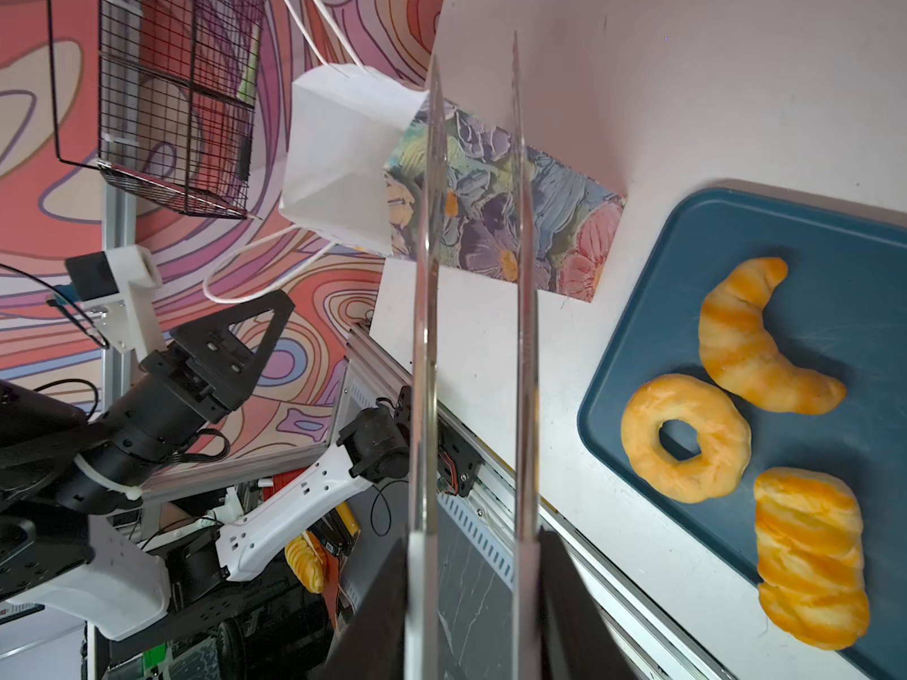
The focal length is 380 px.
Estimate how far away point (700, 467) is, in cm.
32.9
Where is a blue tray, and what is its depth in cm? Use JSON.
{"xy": [899, 310], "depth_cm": 26.7}
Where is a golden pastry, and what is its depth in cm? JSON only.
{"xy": [676, 398], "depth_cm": 34.2}
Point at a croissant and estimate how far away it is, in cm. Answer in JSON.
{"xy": [747, 366], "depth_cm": 29.4}
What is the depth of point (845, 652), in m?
0.29
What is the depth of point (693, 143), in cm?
35.8
